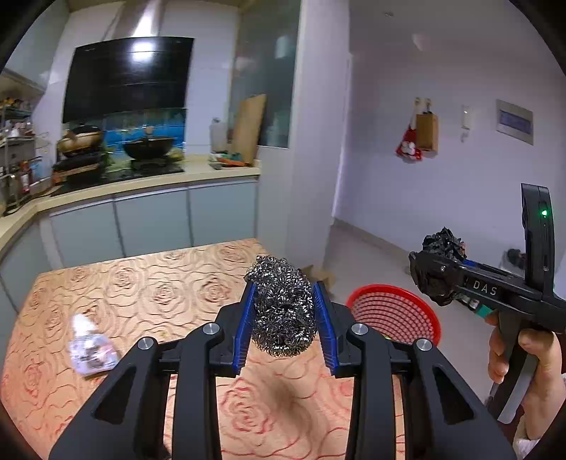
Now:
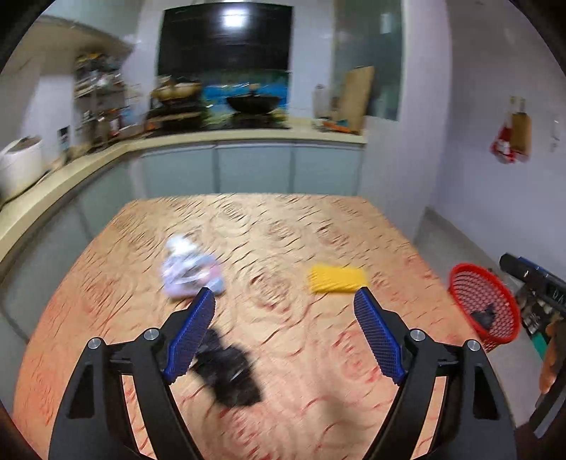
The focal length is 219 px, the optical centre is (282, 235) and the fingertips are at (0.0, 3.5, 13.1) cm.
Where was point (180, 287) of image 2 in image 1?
[87, 366]
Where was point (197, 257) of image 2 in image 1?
[93, 337]
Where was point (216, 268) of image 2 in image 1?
[110, 346]
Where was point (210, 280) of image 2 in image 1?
[108, 357]
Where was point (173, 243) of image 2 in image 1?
[75, 324]
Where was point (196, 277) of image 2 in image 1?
[97, 356]
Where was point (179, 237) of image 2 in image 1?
[81, 315]
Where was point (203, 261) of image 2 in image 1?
[97, 342]
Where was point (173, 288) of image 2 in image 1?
[82, 367]
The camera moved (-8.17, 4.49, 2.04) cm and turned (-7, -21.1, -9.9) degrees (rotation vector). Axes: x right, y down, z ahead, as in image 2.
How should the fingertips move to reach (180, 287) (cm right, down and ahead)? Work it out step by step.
Match in image 1: (87, 366)
Lens distortion: too large to triangulate
Depth by eye ≈ 23.5 cm
Right of the camera ≈ -12.2 cm
Down from the camera ≈ 6.2 cm
From the fingertips = (right, down, depth) - fingertips = (-12.2, 6.2, 23.5) - (0.0, 3.5, 13.1) = (-12.2, 2.7, 10.4) cm
If I closed now, would that point be between the fingertips? no
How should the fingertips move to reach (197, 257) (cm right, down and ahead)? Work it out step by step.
Match in image 1: (93, 337)
Lens distortion: too large to triangulate
Depth by eye ≈ 26.9 cm
Right of the camera ≈ -11.2 cm
Down from the camera ≈ 2.8 cm
From the fingertips = (right, down, depth) - fingertips = (-11.2, 2.8, 26.9) - (0.0, 3.5, 13.1) = (-11.2, -0.7, 13.8) cm
If I closed now, would that point be between the fingertips? no
